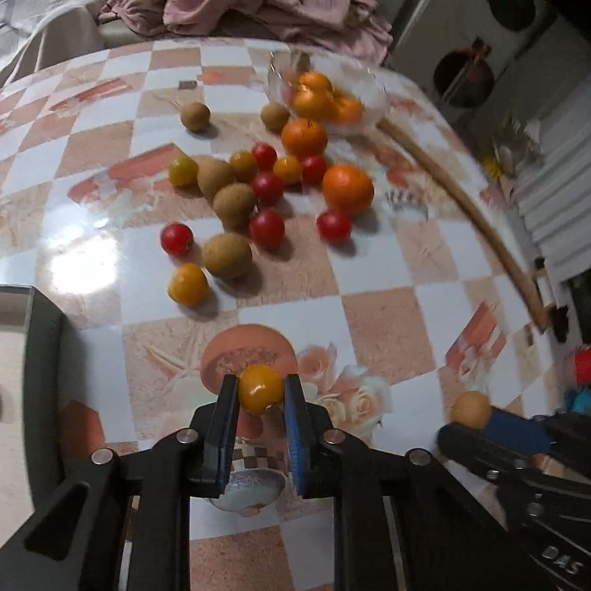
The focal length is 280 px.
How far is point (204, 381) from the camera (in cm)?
14.2
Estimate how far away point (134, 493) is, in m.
0.065
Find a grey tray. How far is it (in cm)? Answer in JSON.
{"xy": [42, 328], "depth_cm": 11.1}
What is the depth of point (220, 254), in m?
0.143
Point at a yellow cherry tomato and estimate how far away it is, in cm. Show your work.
Position in the image: (260, 388)
Edges: (261, 363), (261, 415)
Span in the image = 415 - 363 = 52 px
Real span: about 2.3 cm
Depth = focal length * real span / span in the image = 280 * 2.3 / 52 = 12.4 cm
